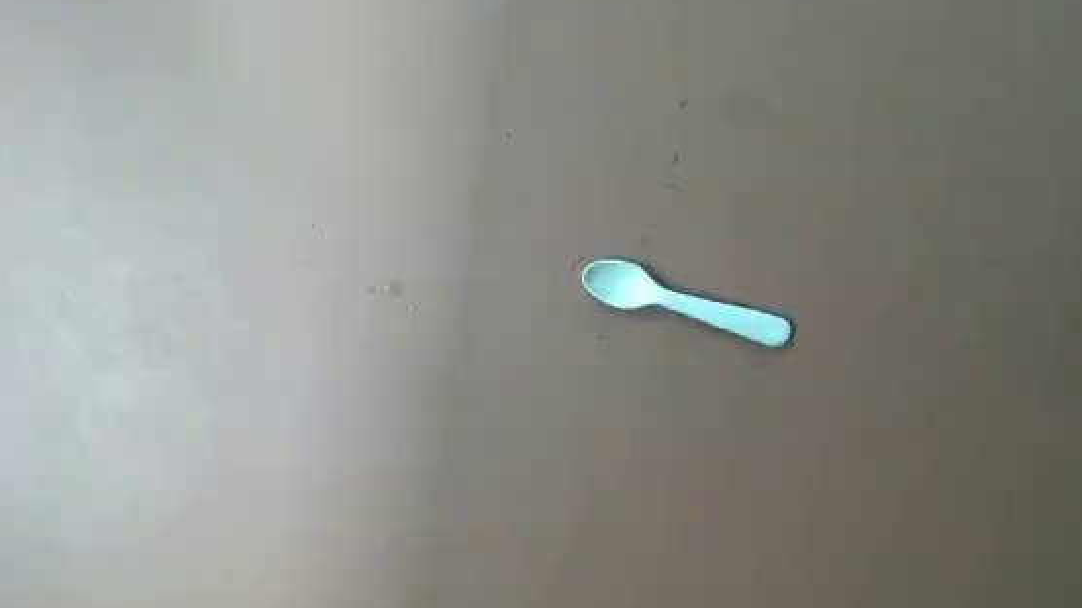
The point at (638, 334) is 0.0 cm above the work surface.
